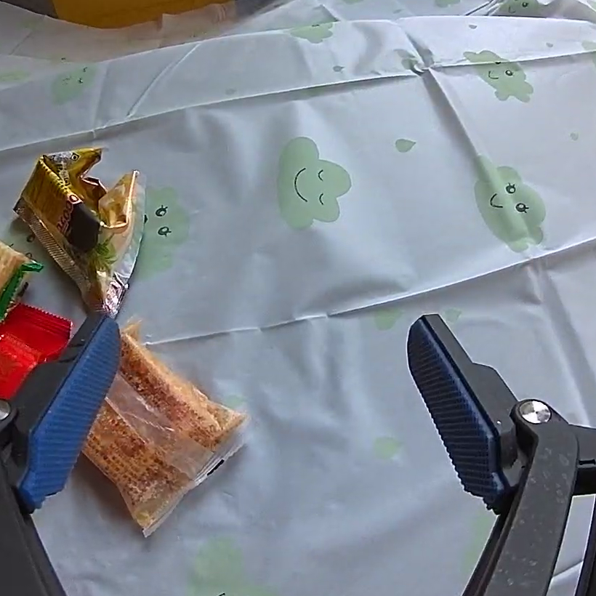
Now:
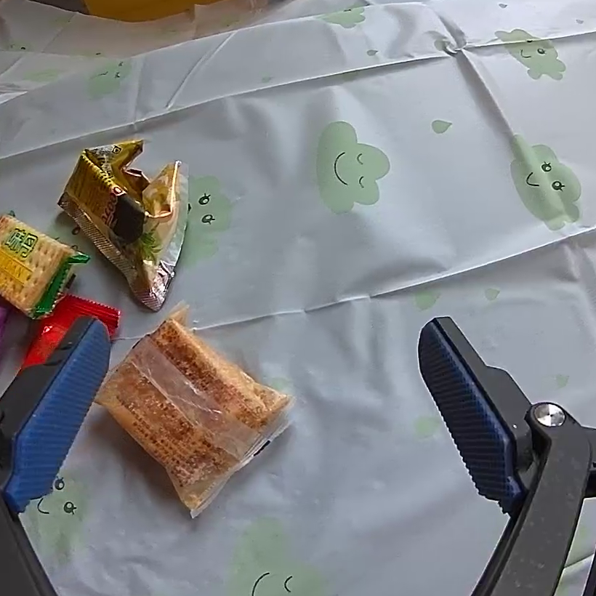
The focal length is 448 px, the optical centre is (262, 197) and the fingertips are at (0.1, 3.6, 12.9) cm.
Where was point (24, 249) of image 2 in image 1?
out of view
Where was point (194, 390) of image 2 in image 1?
[146, 407]
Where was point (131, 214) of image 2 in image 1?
[87, 224]
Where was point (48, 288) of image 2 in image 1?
[0, 296]
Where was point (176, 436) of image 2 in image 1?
[127, 453]
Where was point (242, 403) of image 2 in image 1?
[195, 421]
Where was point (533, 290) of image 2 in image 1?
[496, 311]
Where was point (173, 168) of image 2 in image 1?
[130, 177]
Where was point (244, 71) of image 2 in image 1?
[208, 82]
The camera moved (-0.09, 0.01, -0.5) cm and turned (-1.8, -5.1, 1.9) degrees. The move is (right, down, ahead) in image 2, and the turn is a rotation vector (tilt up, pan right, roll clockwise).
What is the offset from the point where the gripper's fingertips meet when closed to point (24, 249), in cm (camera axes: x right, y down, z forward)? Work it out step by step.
Match in image 1: out of view, so can't triangulate
Estimated depth ≈ 25.9 cm
Right of the camera ≈ -15.4 cm
Down from the camera ≈ 3.4 cm
From the fingertips = (right, down, depth) − fingertips = (-15.4, 3.4, 25.9) − (0.1, 3.6, 12.9) = (-15.5, -0.2, 13.0) cm
If I closed now, would that point be between the fingertips? no
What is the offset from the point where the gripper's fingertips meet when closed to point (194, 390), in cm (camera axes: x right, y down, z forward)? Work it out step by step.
Match in image 1: (146, 407)
Lens distortion: too large to triangulate
Estimated depth ≈ 19.1 cm
Right of the camera ≈ -3.1 cm
Down from the camera ≈ 8.9 cm
From the fingertips = (right, down, depth) − fingertips = (-3.1, 8.9, 19.1) − (0.1, 3.6, 12.9) = (-3.2, 5.3, 6.2) cm
If I closed now, would that point be between the fingertips? no
